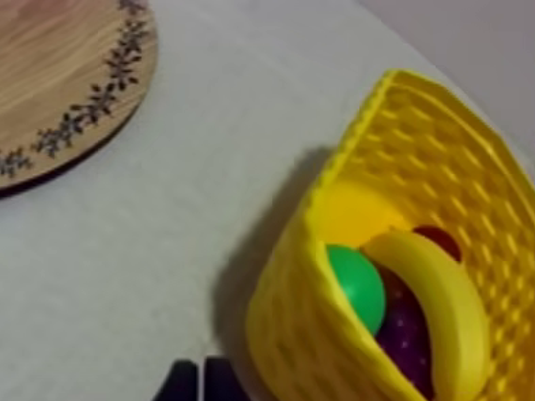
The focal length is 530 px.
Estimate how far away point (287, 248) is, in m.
0.223
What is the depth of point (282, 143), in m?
0.373
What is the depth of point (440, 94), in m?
0.307
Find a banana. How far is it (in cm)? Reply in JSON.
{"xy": [402, 250], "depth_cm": 29.6}
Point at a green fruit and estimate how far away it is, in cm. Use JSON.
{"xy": [357, 276], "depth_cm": 26.0}
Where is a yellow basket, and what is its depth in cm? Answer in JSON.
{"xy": [421, 169], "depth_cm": 35.8}
